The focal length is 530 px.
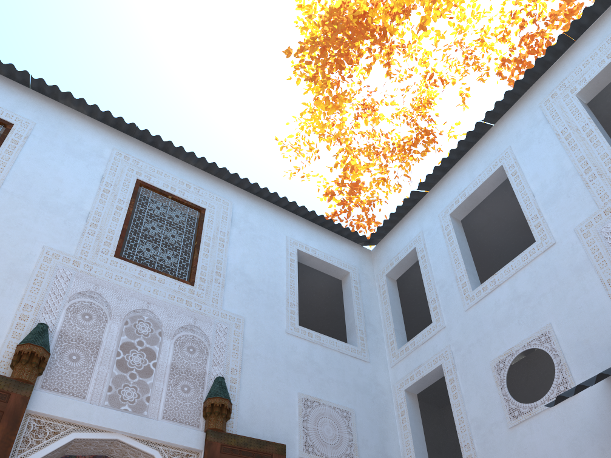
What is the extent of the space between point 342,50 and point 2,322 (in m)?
8.99

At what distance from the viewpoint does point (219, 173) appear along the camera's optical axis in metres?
5.46

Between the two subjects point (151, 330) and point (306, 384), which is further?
point (306, 384)

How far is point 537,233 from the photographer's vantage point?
13.2 ft

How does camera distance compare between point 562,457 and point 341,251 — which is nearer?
point 562,457

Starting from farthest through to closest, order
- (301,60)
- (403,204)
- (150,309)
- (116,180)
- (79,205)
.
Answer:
(301,60) > (403,204) > (116,180) > (79,205) > (150,309)

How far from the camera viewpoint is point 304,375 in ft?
14.0

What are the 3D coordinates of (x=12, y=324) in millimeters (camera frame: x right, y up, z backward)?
(-1803, -586, -3224)

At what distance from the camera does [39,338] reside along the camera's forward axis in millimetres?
3139

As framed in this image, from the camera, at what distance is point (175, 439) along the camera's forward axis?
3.25 m

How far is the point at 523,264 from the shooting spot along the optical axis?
4.02 meters

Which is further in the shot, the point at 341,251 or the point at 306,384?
the point at 341,251

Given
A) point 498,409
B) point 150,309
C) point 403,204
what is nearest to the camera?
point 498,409

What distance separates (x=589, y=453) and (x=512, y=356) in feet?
2.93

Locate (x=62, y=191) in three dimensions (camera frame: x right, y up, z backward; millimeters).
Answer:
(-1869, 277, -4187)

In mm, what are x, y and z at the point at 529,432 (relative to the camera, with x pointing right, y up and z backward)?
(1471, -1321, -3319)

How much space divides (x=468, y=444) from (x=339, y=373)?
1.24 metres

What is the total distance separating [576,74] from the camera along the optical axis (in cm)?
443

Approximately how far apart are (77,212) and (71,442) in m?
1.83

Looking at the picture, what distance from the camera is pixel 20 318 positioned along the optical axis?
3279 millimetres

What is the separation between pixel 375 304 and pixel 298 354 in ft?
4.45

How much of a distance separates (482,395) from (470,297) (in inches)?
34.3

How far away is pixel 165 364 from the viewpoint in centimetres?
361
